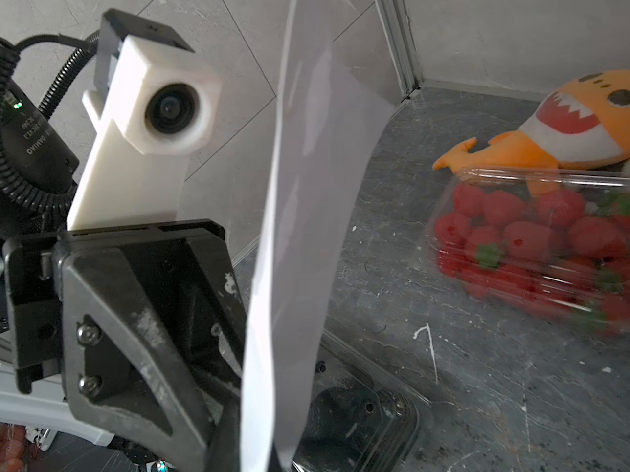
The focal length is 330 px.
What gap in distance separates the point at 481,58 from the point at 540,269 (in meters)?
0.439

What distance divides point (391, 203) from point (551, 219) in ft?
0.759

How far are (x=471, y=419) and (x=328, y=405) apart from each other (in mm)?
146

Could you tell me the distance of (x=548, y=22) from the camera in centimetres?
54.5

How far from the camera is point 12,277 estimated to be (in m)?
0.105

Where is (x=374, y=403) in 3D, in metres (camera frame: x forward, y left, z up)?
(0.343, -0.054, -0.153)

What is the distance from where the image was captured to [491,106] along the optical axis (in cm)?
63.9

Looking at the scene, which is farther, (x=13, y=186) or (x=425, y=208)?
(x=425, y=208)

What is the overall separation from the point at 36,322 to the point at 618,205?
492 millimetres

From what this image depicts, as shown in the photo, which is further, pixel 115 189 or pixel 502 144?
pixel 502 144

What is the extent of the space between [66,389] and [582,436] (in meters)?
0.419

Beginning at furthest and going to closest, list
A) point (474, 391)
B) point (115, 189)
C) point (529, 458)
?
point (474, 391), point (529, 458), point (115, 189)

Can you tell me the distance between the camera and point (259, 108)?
0.647m

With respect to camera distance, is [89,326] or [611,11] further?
[611,11]

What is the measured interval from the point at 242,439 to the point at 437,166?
57.7cm

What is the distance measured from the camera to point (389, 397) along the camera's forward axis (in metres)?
0.343

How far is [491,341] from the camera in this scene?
1.379 ft

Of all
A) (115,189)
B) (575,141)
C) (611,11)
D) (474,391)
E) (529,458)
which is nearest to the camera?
(115,189)

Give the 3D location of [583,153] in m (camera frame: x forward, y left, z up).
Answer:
(0.442, -0.295, 0.088)

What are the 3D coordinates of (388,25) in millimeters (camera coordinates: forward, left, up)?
(721, -143, 409)

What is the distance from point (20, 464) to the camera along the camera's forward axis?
554 mm

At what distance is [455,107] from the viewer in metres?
0.679

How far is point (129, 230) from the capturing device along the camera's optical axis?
13.5 cm
